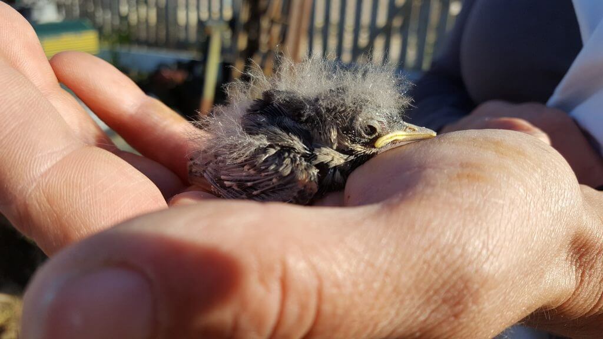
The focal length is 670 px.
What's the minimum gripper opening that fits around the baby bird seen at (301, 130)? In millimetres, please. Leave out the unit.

38

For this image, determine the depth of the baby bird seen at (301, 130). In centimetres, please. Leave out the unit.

18.2

